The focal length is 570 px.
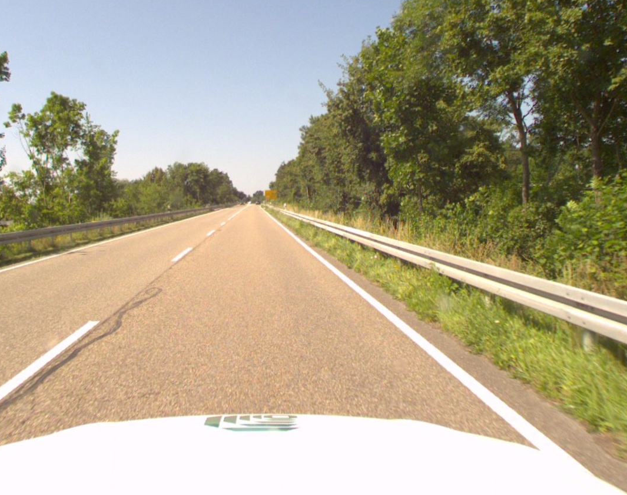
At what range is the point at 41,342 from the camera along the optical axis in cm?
611

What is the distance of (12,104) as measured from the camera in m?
39.3

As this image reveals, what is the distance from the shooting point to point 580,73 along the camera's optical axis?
523 inches

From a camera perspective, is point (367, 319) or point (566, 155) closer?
point (367, 319)

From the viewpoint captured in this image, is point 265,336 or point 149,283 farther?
point 149,283

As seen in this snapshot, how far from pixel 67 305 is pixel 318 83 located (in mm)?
24473

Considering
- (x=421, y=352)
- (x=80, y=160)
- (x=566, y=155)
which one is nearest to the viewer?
(x=421, y=352)

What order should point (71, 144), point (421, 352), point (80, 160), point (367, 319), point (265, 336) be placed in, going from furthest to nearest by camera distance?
point (80, 160)
point (71, 144)
point (367, 319)
point (265, 336)
point (421, 352)

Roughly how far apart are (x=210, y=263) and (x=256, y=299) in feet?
17.4

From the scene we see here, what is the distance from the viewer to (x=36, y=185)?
46571 millimetres

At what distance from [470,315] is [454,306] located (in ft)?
1.35

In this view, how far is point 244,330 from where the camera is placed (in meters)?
6.82

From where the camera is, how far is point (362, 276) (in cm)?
1172

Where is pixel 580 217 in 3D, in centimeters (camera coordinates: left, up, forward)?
(-429, 53, 997)

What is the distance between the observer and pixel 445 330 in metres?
6.84

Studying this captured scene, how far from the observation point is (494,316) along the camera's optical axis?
5836 mm

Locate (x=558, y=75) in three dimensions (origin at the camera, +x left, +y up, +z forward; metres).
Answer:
(-4.76, 3.40, 11.74)

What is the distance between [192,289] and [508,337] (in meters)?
5.79

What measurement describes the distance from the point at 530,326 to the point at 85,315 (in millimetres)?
5492

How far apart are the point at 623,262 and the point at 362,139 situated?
24.1m

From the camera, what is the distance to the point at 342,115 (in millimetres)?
29980

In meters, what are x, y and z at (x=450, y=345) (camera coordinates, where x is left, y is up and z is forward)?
(-1.37, -0.97, 6.24)

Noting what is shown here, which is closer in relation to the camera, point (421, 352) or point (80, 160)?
point (421, 352)
